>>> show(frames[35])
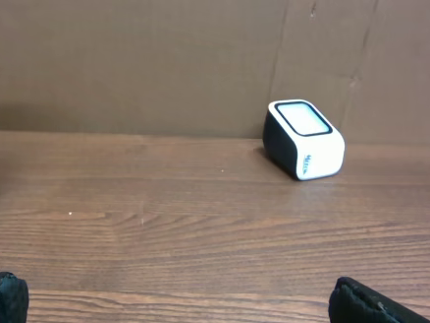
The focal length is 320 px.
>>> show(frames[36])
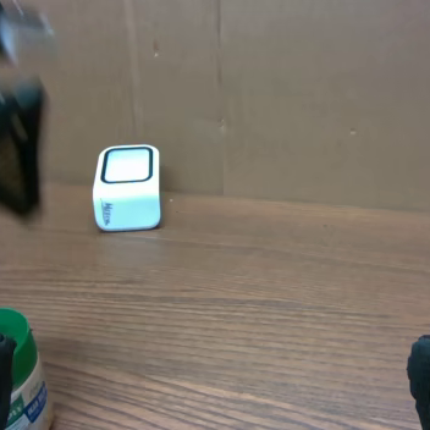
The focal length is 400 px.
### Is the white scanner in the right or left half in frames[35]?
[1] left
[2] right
2

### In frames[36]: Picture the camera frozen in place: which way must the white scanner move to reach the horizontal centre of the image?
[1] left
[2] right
2

